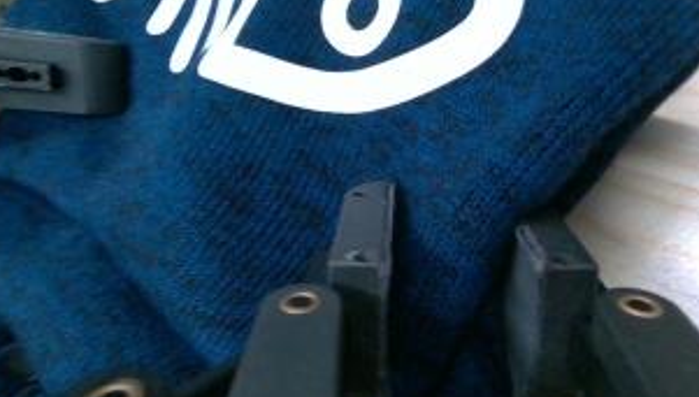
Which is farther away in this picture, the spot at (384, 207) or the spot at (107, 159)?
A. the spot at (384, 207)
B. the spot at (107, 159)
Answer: B
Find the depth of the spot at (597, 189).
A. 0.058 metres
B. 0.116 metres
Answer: B
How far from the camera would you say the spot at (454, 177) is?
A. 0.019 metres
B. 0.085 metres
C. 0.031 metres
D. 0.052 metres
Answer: B
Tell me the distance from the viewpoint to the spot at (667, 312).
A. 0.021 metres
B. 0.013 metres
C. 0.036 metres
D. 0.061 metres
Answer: D
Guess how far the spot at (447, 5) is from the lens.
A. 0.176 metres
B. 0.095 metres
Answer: B
